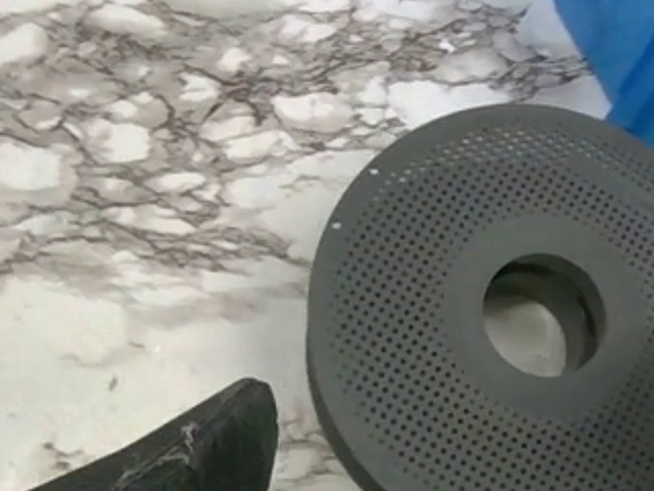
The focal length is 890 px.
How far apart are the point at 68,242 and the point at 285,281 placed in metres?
0.098

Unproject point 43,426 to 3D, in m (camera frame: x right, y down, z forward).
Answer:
(-0.118, 0.079, 0.416)

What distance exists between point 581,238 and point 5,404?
0.853 ft

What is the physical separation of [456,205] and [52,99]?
20.8 centimetres

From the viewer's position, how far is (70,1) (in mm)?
487

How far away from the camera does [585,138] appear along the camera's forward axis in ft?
1.308

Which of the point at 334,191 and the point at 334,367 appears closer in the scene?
the point at 334,367

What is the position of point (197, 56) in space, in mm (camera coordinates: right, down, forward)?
(-62, -95, 480)

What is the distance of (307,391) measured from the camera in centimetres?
42.3

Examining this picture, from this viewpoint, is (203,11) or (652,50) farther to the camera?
(203,11)

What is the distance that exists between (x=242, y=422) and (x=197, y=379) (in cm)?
29.5

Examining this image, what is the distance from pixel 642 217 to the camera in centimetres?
38.6

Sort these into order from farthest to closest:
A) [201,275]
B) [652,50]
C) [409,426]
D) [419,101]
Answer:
[419,101], [201,275], [652,50], [409,426]

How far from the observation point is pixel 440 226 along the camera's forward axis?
0.383 meters

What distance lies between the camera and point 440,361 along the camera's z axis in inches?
14.24

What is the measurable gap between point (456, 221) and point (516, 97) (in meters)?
0.128

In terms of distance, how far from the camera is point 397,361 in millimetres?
361

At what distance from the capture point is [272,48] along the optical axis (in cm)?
48.3

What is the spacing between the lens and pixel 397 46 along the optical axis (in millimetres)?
487

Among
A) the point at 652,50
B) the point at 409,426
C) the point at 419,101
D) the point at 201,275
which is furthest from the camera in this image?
the point at 419,101

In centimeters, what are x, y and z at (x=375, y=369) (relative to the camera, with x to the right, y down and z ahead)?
(2.0, 5.0, 35.9)

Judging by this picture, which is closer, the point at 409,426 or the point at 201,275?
the point at 409,426

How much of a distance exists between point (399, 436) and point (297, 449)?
3.03 inches
